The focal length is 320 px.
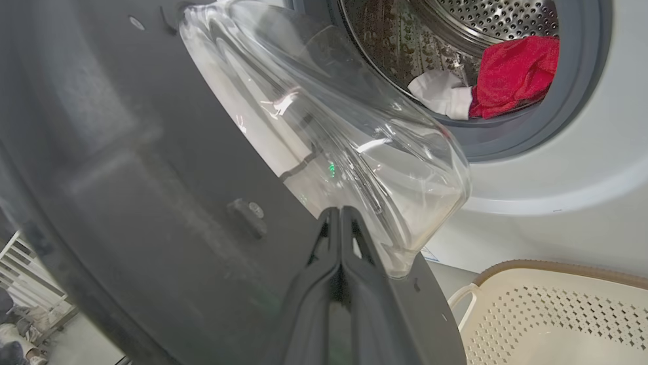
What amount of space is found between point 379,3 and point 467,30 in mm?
177

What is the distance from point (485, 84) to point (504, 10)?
10.77 inches

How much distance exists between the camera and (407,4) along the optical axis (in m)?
0.587

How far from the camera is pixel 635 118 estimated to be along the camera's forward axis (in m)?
0.241

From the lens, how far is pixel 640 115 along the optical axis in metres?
0.237

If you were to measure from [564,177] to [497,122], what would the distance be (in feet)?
0.307

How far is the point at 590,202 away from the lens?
12.39 inches

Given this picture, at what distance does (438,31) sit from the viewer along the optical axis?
59.6cm

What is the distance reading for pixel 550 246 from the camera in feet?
1.347

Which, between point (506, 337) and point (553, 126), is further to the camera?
point (506, 337)

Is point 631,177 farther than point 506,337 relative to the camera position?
No

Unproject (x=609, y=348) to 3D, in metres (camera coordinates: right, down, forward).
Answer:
(0.376, 0.219, 0.412)

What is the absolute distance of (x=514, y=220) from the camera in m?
0.414

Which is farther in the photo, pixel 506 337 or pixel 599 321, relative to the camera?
pixel 506 337

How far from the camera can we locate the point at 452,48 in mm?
590

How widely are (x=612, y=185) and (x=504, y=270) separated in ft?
0.688

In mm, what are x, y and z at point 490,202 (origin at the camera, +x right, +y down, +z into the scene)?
(229, 27, 437)
